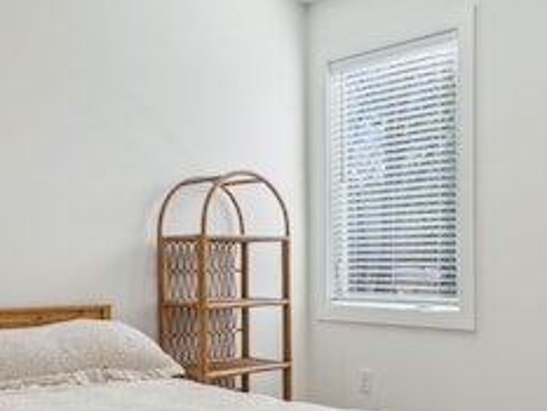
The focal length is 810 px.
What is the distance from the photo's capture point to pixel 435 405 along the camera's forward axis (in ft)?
14.1

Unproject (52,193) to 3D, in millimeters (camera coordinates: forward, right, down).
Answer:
(3776, -1058, -55)

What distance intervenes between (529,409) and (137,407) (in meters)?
2.13

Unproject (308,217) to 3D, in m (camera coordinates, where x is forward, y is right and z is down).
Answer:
(5.06, 0.20, 0.08)

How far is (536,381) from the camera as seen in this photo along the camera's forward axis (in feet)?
12.9

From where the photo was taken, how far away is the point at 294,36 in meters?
5.07

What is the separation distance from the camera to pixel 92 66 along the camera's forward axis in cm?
399

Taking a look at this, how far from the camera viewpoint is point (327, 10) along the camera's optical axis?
500cm

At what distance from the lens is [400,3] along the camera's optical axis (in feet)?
15.1

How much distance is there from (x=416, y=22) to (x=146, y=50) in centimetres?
145

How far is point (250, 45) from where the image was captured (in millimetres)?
4794

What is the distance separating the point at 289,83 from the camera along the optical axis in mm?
5024

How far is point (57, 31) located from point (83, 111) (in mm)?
392

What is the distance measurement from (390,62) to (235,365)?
6.18ft

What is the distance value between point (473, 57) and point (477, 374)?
5.21 feet

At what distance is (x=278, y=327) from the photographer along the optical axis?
4843 millimetres

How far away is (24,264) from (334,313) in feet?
6.47

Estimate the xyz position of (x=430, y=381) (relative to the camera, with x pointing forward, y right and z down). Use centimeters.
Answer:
(433, 81, 94)
